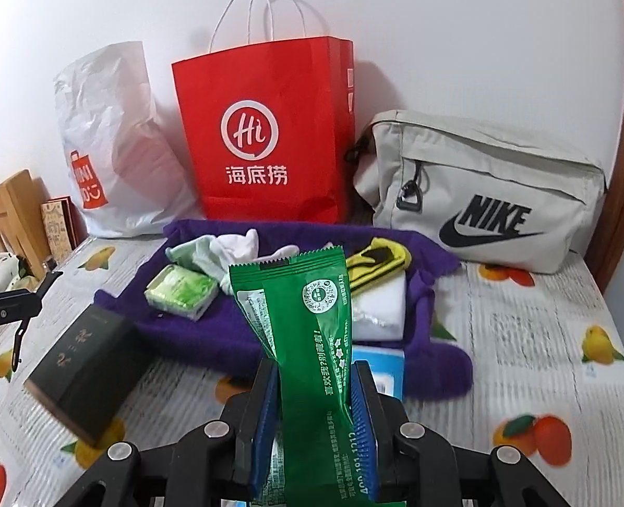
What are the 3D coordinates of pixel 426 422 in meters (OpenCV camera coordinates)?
(0.094, 0.137, 0.226)

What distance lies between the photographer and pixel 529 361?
0.852 ft

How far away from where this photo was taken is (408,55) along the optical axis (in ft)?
1.321

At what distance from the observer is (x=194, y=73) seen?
14.71 inches

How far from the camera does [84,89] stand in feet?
1.108

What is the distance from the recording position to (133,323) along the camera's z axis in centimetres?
26.4

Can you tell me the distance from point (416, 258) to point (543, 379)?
0.633ft

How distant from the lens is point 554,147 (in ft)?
1.060

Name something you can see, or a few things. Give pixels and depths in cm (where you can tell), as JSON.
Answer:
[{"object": "beige Nike pouch", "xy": [480, 188], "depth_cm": 34.4}, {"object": "dark box", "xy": [86, 375], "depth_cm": 21.0}, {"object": "green snack packet", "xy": [308, 349], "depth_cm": 12.1}, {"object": "wooden headboard", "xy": [5, 213]}]

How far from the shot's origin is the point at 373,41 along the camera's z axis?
0.403 m

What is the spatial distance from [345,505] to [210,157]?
0.457 meters

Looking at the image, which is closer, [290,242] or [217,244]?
[217,244]

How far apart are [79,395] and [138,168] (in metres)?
0.341

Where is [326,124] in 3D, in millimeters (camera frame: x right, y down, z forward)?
(17, -159, 374)

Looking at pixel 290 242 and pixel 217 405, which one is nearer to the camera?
pixel 217 405

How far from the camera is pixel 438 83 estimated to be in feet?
1.358

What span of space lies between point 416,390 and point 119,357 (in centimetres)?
26.5

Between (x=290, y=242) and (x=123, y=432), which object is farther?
(x=290, y=242)
